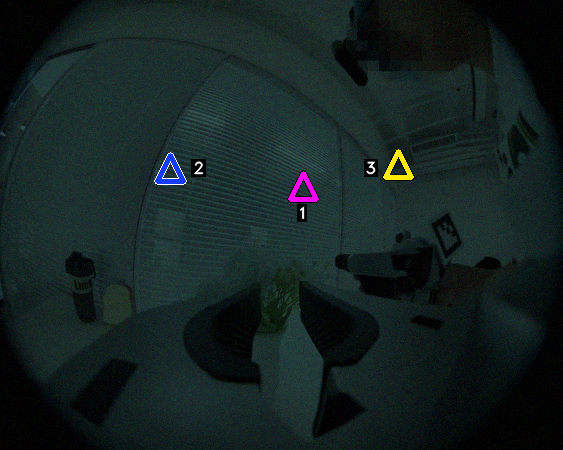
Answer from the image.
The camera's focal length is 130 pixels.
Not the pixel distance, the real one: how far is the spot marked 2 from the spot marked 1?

I get 659 mm.

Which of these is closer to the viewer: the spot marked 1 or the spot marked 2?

It's the spot marked 2.

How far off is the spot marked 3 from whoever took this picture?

Depth: 2294 mm.

